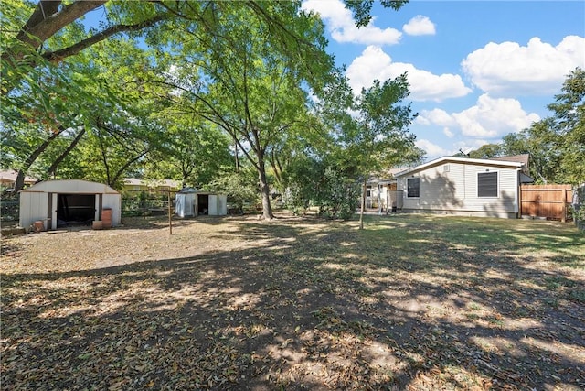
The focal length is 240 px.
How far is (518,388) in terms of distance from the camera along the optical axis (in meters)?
1.89

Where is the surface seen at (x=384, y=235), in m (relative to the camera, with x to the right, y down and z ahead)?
(3.17, 1.39, 8.34)

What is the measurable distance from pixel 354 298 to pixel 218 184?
14.8 m

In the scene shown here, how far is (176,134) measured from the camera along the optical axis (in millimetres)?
14719

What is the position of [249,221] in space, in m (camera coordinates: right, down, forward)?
(-2.42, 1.42, 13.45)

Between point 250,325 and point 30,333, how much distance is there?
2.42 metres

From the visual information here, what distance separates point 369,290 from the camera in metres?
3.78

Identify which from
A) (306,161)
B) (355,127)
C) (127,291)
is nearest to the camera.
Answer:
(127,291)

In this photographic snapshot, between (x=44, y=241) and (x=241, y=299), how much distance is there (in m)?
8.44

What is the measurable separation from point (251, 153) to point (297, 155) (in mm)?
4815

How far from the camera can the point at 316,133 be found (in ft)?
40.1

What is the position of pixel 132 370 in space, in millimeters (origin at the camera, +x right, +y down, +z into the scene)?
(-1399, 1523, 2109)

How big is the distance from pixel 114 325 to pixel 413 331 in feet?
11.3

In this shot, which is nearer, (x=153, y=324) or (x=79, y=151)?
(x=153, y=324)

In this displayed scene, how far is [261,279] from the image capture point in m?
4.26

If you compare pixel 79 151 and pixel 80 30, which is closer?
pixel 80 30

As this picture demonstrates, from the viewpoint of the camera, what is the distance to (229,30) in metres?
6.82

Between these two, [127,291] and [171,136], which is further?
[171,136]

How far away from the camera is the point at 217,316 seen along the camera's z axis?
9.96 feet

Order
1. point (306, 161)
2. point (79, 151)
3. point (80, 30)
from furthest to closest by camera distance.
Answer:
point (79, 151), point (306, 161), point (80, 30)

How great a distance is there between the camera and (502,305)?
3.28 meters

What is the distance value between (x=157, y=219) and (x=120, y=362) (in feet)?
45.9

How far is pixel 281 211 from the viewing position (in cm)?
2059
